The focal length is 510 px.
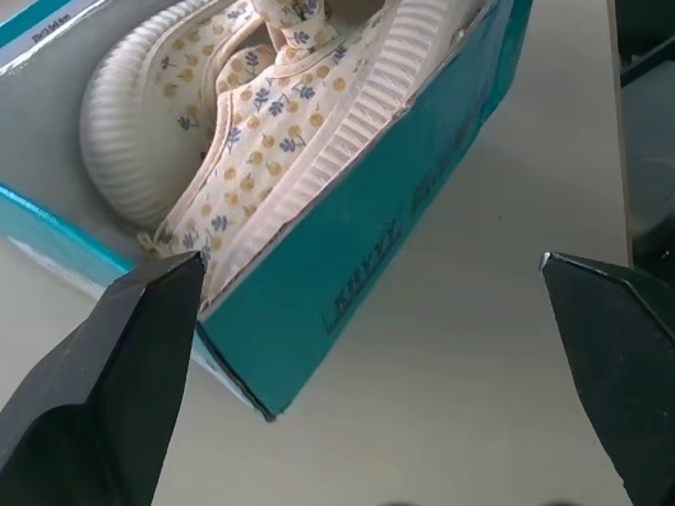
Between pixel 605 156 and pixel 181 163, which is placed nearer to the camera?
pixel 181 163

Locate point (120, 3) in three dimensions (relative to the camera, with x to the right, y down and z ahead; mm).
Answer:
(-96, -111, 217)

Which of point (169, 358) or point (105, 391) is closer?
point (105, 391)

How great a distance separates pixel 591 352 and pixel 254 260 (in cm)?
6.7

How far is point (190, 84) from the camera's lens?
217 millimetres

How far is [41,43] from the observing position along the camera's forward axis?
192 millimetres

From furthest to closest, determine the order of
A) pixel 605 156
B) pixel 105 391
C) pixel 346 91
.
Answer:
pixel 605 156
pixel 346 91
pixel 105 391

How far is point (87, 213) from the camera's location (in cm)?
20.8

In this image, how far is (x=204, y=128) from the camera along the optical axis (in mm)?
221

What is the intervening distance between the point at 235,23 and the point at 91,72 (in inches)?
2.59

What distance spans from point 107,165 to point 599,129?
278 millimetres

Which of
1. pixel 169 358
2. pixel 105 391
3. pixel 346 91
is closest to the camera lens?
pixel 105 391

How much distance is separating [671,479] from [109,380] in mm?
74

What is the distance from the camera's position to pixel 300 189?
17.6 centimetres

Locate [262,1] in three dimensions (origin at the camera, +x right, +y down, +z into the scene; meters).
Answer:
(-0.030, -0.101, 0.199)

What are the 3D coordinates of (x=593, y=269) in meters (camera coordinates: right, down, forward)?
(0.044, 0.003, 0.086)

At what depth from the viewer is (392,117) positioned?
145mm

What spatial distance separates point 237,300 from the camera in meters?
0.11

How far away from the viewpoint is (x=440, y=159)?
0.22 meters

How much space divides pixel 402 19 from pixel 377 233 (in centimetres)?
8.8

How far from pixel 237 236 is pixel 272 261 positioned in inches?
2.71

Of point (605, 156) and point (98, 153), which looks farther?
point (605, 156)

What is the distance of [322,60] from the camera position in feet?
0.68
